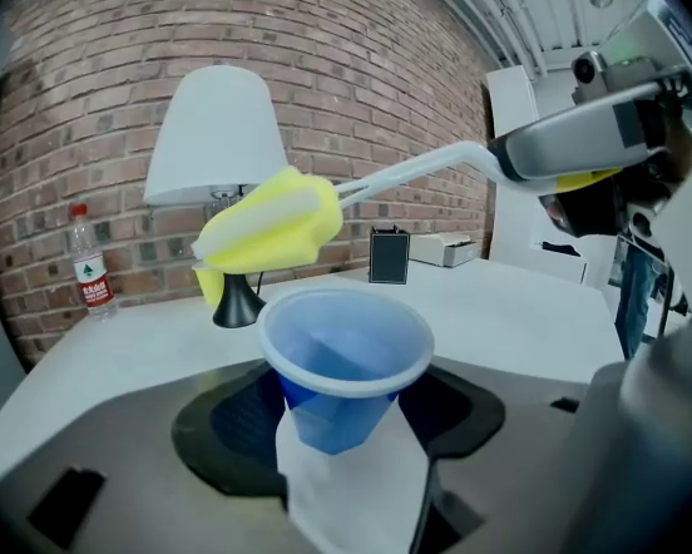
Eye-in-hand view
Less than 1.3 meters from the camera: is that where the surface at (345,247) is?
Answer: Yep.
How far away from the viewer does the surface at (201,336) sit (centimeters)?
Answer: 23.3 centimeters.
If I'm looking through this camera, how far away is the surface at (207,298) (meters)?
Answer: 0.321 meters.
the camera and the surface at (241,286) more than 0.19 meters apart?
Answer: Yep.
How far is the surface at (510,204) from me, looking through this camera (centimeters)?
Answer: 89.9 centimeters.
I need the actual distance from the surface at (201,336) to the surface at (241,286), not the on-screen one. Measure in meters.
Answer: 0.099 meters.
